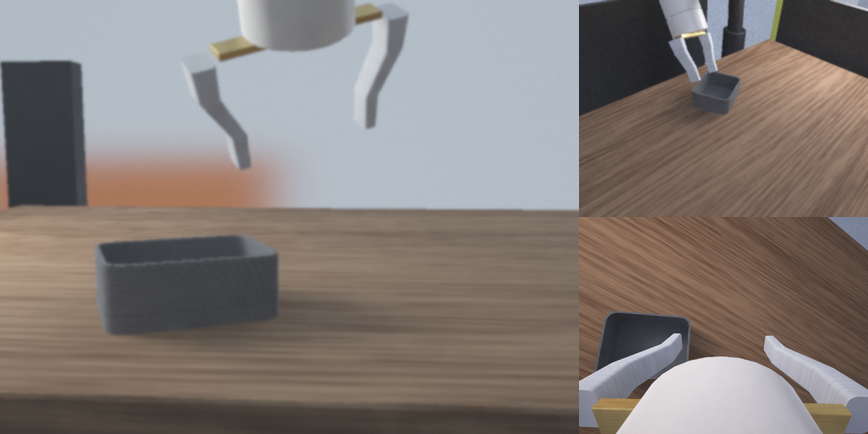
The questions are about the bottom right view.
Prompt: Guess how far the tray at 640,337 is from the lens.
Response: 22.6 centimeters

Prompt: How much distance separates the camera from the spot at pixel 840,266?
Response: 43.3 centimeters

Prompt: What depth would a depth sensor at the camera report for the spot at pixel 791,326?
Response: 32.7 centimeters

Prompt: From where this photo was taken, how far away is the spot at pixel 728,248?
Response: 31.7 centimeters

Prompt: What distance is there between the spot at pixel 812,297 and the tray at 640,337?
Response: 43.1 centimeters

